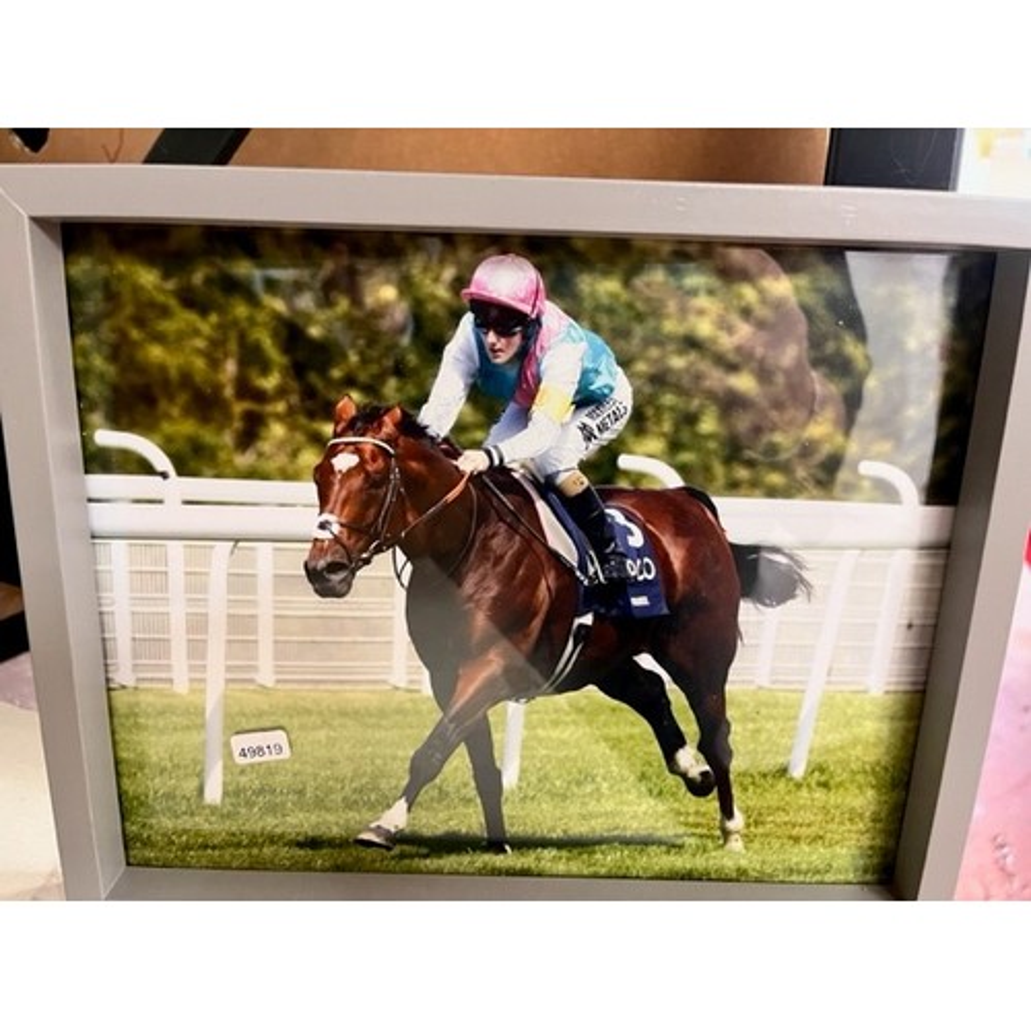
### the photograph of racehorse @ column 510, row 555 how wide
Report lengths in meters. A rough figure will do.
0.24 meters, roughly.

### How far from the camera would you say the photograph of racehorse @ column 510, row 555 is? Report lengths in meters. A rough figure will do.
Estimated at 0.42 meters.

